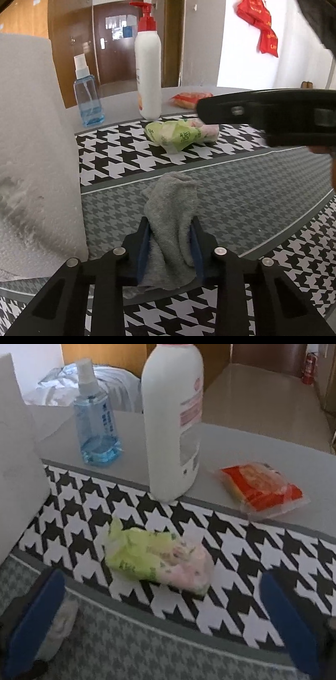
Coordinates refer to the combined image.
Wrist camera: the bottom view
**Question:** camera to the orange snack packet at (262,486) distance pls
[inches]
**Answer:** 9.2 in

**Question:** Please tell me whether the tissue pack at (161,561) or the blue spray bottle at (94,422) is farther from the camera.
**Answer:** the blue spray bottle

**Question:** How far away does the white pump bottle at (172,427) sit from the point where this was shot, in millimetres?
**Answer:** 198 mm

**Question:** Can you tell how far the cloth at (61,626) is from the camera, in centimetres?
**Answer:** 15.6 cm

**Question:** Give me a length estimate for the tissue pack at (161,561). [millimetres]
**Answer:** 82 mm

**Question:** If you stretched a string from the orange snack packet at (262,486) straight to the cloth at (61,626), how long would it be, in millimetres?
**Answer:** 211 mm

